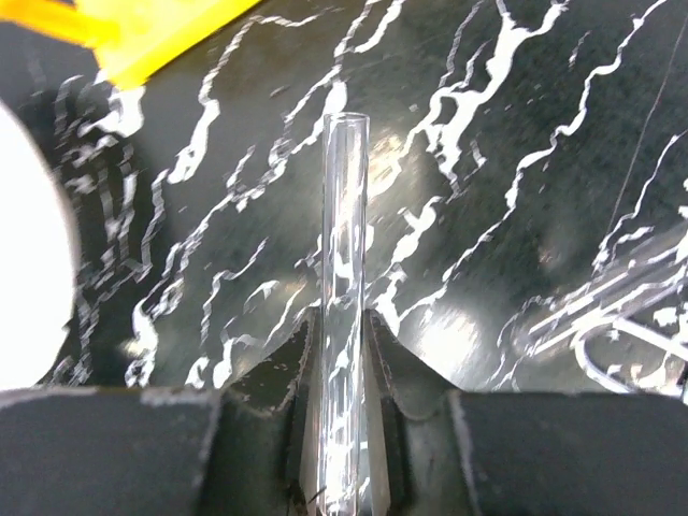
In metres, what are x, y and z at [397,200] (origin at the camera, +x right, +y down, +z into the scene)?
(0.023, -0.029, 0.199)

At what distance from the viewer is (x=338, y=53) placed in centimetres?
19.4

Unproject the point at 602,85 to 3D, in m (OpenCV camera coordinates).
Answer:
(0.098, -0.068, 0.161)

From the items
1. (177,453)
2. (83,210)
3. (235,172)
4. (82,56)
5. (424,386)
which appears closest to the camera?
(177,453)

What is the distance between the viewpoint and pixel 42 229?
23.1cm

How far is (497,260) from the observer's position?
0.188 meters

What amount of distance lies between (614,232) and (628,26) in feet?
0.252

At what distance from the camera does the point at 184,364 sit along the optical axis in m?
0.270

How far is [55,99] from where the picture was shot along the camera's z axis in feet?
0.863

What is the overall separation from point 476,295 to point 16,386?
0.290 metres

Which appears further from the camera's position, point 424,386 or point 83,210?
point 83,210

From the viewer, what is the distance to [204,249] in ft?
0.805

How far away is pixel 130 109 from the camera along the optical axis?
24.4 cm

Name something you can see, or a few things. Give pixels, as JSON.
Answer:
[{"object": "clear tube", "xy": [344, 247]}]

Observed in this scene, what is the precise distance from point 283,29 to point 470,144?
106 millimetres

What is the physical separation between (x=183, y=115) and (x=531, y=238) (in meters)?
0.192

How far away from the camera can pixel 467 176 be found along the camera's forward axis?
185mm

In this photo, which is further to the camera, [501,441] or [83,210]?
[83,210]
